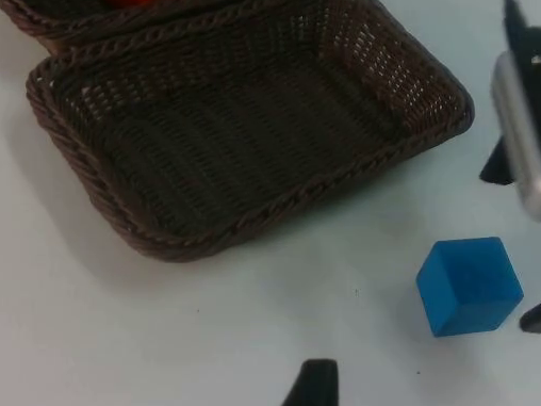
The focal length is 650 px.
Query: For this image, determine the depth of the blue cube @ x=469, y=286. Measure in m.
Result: 0.43 meters
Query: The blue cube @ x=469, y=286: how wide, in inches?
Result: 3 inches
